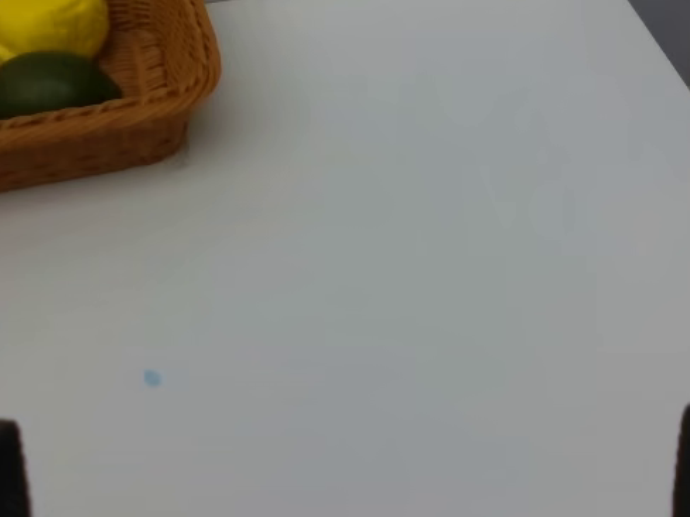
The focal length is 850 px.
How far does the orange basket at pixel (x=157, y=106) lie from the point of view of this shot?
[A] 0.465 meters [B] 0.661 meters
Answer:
A
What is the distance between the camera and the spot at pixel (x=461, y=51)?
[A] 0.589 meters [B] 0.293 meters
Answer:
A
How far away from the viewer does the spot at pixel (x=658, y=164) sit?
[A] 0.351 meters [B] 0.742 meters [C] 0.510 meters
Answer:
C
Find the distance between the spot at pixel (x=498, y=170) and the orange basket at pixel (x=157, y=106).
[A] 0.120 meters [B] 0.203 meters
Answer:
B
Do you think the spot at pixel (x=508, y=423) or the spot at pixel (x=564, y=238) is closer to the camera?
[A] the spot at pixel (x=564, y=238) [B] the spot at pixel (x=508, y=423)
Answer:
B
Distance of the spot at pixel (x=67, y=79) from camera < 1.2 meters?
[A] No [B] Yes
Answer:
B
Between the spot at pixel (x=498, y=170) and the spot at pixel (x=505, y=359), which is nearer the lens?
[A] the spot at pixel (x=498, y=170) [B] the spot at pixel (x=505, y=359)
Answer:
B
